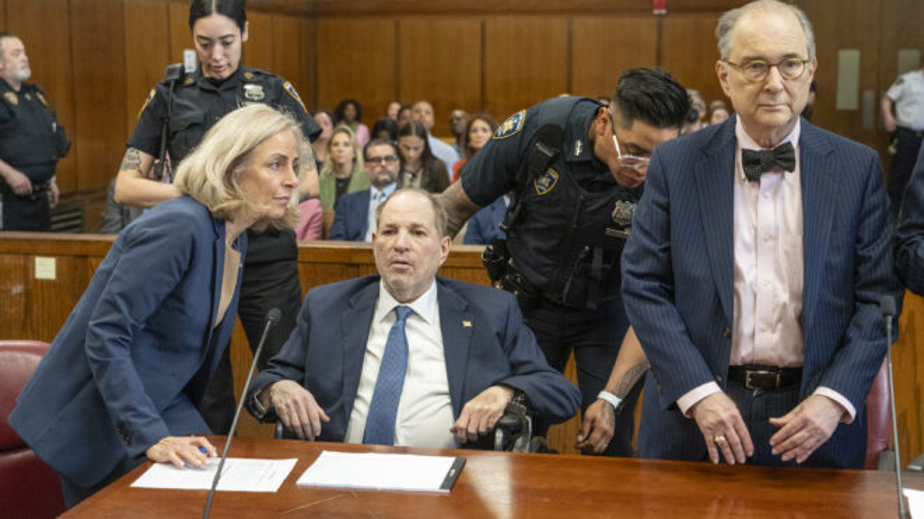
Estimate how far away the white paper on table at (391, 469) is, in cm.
183.8
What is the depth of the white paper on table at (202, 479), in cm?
183.9
